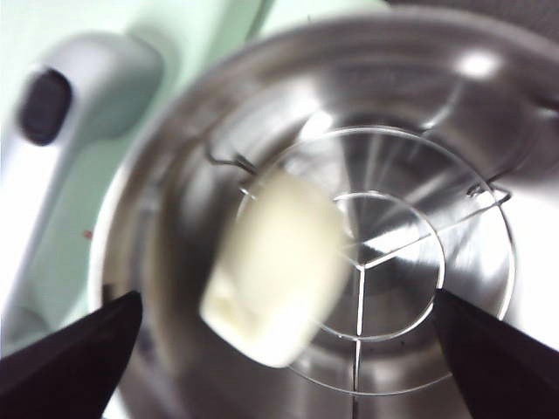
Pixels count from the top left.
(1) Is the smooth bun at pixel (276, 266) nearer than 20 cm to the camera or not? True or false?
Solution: True.
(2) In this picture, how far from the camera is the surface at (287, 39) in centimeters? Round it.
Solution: 9 cm.
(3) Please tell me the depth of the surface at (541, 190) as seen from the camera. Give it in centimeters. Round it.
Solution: 13 cm.
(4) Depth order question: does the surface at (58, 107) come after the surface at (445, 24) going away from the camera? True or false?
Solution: True.
